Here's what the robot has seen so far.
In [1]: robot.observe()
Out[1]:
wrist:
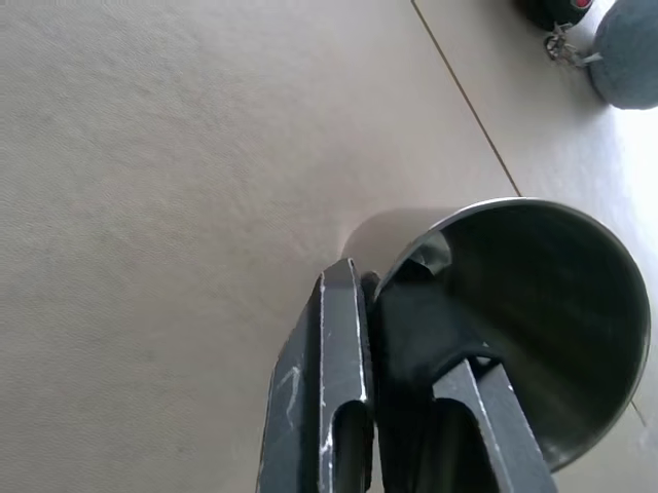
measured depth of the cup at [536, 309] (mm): 107
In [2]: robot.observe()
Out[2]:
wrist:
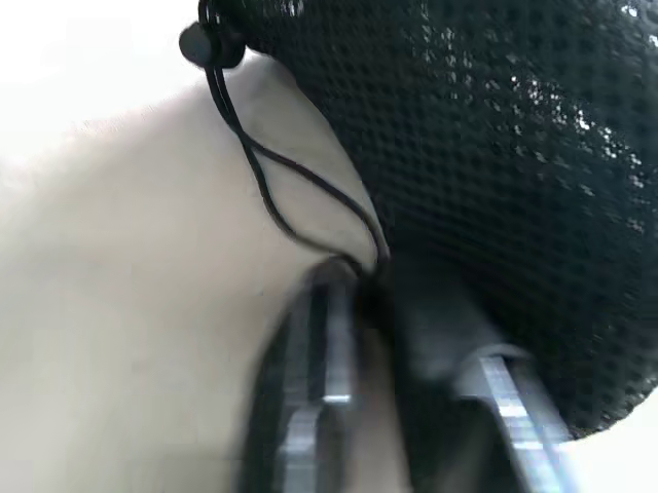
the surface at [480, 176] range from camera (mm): 75
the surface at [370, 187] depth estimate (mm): 98
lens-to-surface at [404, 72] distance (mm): 78
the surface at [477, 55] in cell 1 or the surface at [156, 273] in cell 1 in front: surface at [156, 273] in cell 1
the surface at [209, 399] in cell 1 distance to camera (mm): 124
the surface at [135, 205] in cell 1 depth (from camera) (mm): 120
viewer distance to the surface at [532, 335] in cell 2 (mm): 77
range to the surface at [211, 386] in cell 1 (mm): 126
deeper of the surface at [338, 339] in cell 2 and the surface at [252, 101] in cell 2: surface at [252, 101] in cell 2
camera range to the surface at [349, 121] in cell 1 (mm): 171
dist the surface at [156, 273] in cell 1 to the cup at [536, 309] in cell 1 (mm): 107
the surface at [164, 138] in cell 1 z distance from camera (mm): 127
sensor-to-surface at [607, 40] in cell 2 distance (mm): 61
